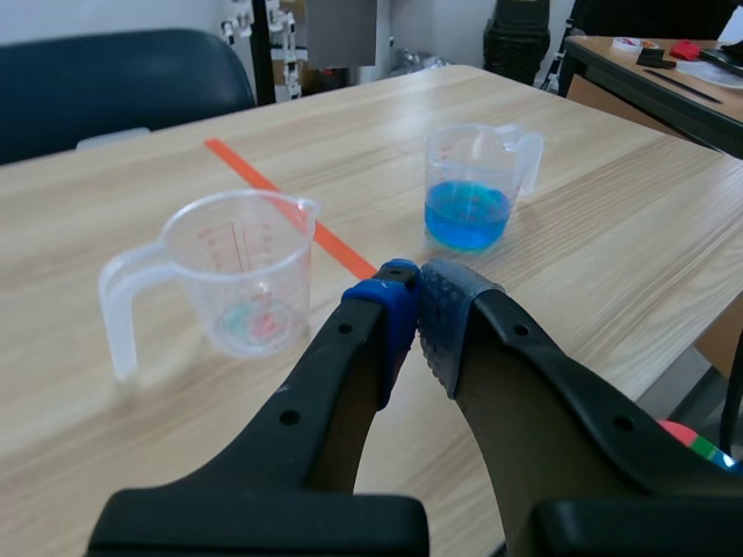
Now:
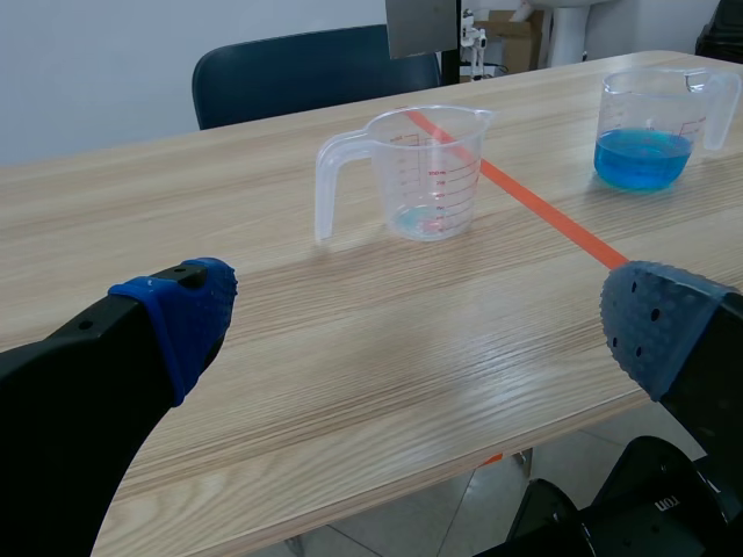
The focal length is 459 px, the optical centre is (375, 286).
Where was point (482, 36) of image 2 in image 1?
[290, 21]
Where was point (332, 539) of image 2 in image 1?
out of view
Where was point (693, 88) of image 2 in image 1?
[506, 147]
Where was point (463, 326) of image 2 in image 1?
hidden
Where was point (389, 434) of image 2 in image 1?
out of view
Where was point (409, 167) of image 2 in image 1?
[225, 295]
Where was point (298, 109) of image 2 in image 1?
[77, 138]
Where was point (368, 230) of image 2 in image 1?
[186, 344]
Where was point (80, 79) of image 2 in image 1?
out of view
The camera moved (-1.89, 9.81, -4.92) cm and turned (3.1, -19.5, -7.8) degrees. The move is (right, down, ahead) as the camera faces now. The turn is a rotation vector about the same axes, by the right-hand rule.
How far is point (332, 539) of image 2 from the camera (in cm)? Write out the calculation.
Match in image 1: out of view, so can't triangulate
Estimated depth ≈ 86.2 cm
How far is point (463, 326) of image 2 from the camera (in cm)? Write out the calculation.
Match in image 1: hidden, so can't triangulate
Estimated depth ≈ 29.3 cm
